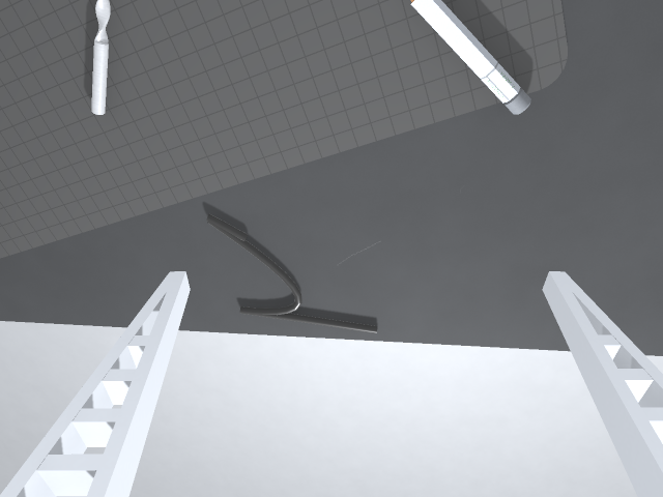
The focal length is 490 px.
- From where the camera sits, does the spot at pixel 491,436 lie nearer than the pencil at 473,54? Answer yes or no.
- No
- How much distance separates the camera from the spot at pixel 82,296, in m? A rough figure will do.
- Approx. 0.35 m
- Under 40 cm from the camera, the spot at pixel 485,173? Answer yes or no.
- Yes
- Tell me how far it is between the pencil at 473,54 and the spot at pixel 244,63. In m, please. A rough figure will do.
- Approx. 0.12 m
